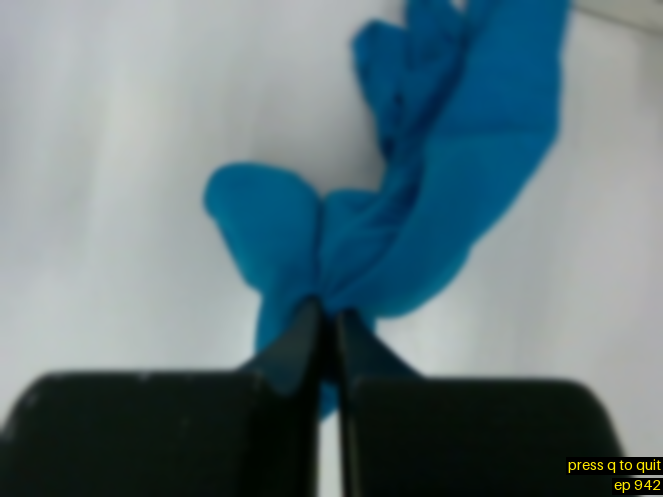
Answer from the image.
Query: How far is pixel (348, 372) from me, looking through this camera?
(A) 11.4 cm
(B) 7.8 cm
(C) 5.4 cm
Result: (B) 7.8 cm
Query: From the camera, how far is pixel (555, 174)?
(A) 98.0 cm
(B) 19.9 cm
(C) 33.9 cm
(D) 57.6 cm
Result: (C) 33.9 cm
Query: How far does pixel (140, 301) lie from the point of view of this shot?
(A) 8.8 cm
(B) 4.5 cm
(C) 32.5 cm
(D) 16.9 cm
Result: (C) 32.5 cm
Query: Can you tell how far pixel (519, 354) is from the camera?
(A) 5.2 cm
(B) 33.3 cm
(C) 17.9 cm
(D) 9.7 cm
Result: (B) 33.3 cm
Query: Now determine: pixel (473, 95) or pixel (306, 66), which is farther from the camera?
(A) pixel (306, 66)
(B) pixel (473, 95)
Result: (A) pixel (306, 66)
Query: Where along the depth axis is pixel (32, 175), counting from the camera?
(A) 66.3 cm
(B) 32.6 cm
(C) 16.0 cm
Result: (B) 32.6 cm
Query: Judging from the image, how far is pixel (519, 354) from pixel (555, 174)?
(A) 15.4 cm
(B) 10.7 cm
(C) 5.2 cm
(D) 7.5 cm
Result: (A) 15.4 cm
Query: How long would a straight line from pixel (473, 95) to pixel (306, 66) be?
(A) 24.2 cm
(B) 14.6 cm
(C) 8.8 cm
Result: (B) 14.6 cm
